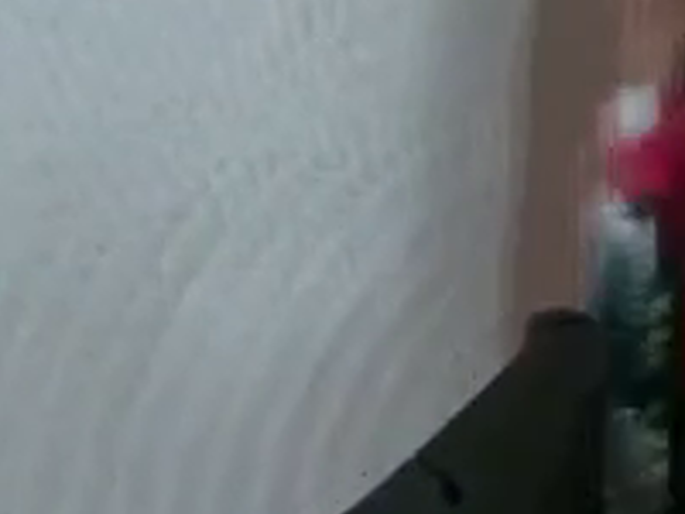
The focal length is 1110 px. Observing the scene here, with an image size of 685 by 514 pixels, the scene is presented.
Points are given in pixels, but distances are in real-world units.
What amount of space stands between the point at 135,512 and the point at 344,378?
28 mm

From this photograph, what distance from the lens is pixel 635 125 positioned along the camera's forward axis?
0.326ft

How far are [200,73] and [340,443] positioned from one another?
5.2 cm

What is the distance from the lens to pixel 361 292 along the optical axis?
0.487 feet

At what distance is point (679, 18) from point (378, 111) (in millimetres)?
58

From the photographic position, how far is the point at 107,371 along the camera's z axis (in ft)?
0.477

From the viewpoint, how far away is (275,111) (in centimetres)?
15.3

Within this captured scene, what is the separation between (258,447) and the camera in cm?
14.4

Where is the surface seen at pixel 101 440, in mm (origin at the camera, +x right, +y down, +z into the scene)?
(-28, 21, 144)

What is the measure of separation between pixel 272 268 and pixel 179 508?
3.1 centimetres

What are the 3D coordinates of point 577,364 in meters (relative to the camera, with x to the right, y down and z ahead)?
(0.019, 0.009, 0.091)

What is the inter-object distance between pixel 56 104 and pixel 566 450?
3.80 inches

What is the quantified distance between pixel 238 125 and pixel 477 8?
0.037 metres

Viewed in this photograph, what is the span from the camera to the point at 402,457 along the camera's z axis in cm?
14.5

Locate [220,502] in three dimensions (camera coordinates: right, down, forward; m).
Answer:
(-0.014, 0.029, 0.143)

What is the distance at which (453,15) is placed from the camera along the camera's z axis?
0.156 meters

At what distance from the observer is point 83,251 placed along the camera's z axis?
0.148 metres

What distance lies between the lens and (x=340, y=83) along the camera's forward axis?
0.154m
